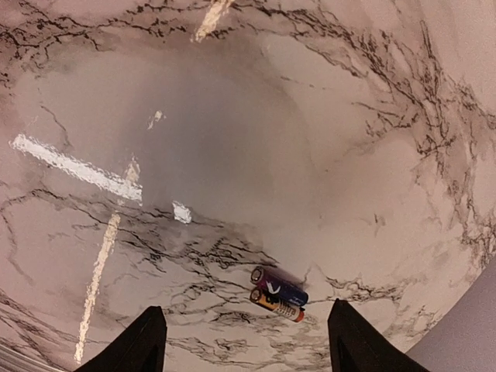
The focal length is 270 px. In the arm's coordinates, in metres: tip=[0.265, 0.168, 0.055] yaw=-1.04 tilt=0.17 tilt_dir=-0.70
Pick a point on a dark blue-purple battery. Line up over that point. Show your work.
Dark blue-purple battery: pixel (264, 279)
Spot straight below the gripper: (231, 249)
Gap right in the image ≈ 0.016 m
Gap up in the image ≈ -0.016 m
Image right, in the arm's axes = (cos(yaw), sin(yaw)) = (cos(-1.04), sin(-1.04)) = (0.506, -0.862)
Image up, in the arm's axes = (-sin(yaw), cos(yaw)) = (0.862, 0.506)
Move = gap right × image right + gap up × image up = 0.016 × (0.506, -0.862) + (-0.016) × (0.862, 0.506) = (-0.006, -0.022) m
Goal = tip + move = (0.265, 0.168) + (-0.006, -0.022) = (0.259, 0.146) m
Distance to move = √((-0.006)² + (-0.022)²) = 0.023 m
Already lined up (within 0.02 m)? 0.023 ≥ 0.02, so no
